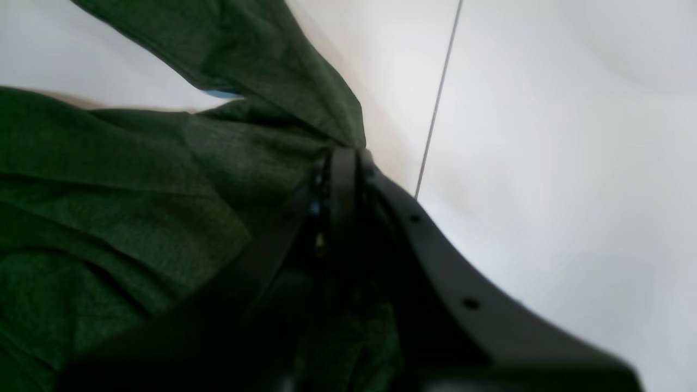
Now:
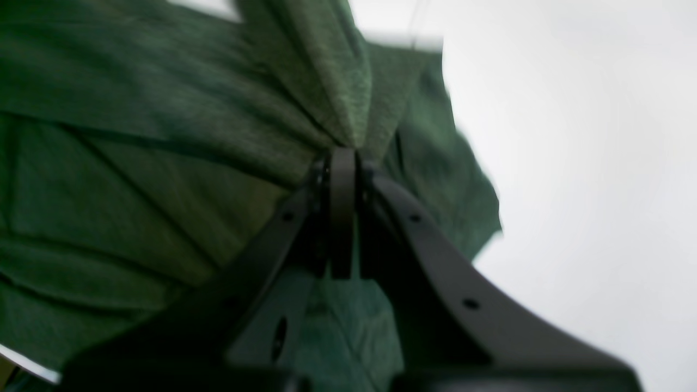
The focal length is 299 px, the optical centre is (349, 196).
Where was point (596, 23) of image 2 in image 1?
[661, 82]
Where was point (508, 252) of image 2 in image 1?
hidden
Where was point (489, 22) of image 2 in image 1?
[521, 103]
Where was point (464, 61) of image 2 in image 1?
[496, 150]
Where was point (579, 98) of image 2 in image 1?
[649, 171]
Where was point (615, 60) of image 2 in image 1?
[692, 121]
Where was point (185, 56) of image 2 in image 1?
[208, 193]
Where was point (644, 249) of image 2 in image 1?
out of view
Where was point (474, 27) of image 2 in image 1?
[504, 112]
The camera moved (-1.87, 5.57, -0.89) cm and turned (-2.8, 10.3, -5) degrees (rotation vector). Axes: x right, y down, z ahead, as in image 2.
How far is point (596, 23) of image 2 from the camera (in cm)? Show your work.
In image 1: (661, 82)
Lens distortion: small
Corrected for the turn = (661, 82) rotated by (2.8, -10.3, 5) degrees = (577, 105)
Disparity in y = 105 − 23 = 82 px
Pixels from centre = 105 − 196 = -91 px
Depth = (focal length × move down − pixels from centre × move ahead) ÷ disparity = (299 × 5.57 − (-91) × (-0.89)) ÷ 82 = (1665.43 − 80.99) ÷ 82 = 1584.44 ÷ 82 = 19.3 cm
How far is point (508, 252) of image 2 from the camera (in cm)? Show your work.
In image 1: hidden, so can't triangulate
Depth ≈ 20.7 cm
